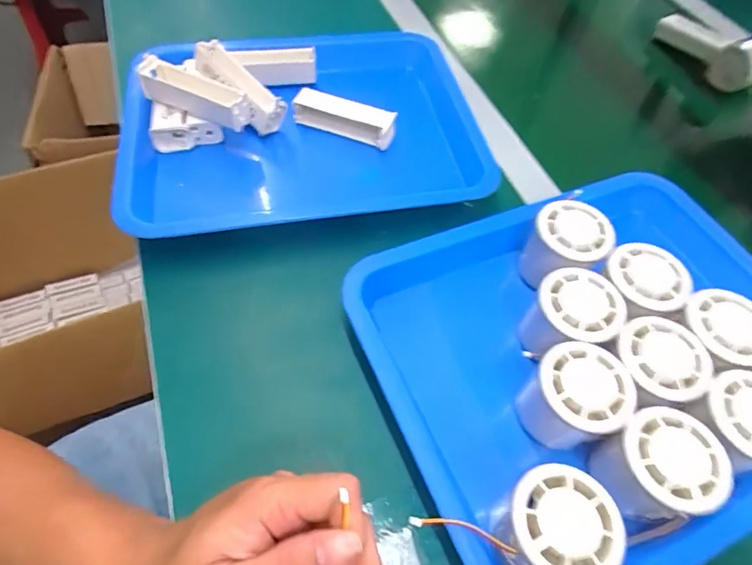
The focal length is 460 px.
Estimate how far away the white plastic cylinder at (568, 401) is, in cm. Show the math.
Opposite edges: (515, 400), (637, 400)
Actual size ≈ 8.2 cm
Size in pixels = 637 − 515 = 122 px
Distance from the camera = focal length × actual size ÷ size in pixels = 460 × 8.2 ÷ 122 = 30.9 cm
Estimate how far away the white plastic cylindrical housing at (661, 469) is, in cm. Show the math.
Opposite edges: (588, 463), (732, 464)
Actual size ≈ 8.8 cm
Size in pixels = √((732 − 588)² + (464 − 463)²) = 144 px
Distance from the camera = focal length × actual size ÷ size in pixels = 460 × 8.8 ÷ 144 = 28.1 cm
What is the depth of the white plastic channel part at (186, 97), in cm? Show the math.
Opposite edges: (137, 71), (249, 117)
Actual size ≈ 11.8 cm
Size in pixels = √((249 − 137)² + (117 − 71)²) = 121 px
Distance from the camera = focal length × actual size ÷ size in pixels = 460 × 11.8 ÷ 121 = 44.9 cm
